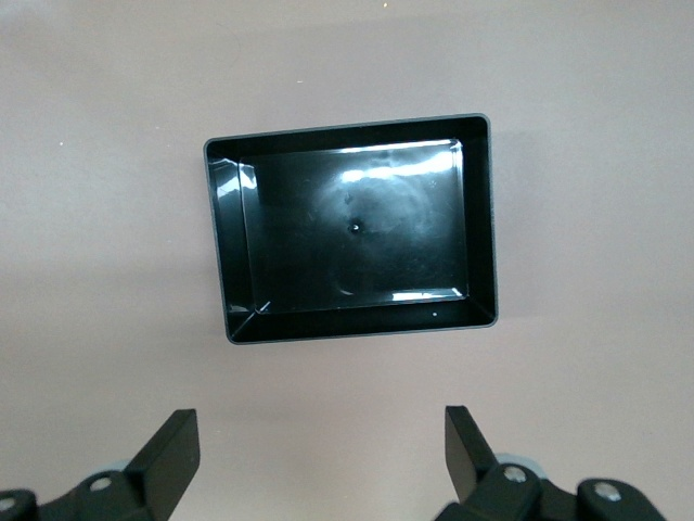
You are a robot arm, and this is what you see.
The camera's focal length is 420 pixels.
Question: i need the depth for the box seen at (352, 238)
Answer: 22.9 inches

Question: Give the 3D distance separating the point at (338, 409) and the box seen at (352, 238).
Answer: 9.9 inches

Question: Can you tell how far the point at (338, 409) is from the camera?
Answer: 24.2 inches

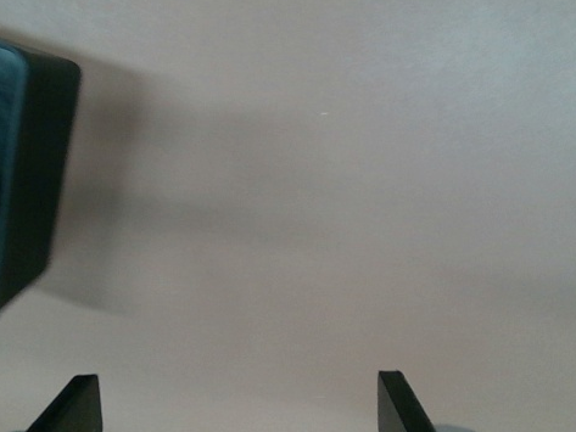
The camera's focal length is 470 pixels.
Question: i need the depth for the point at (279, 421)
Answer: 19.9 inches

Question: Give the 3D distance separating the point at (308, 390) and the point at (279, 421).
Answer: 2.1 inches

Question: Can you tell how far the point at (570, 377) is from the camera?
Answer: 18.2 inches

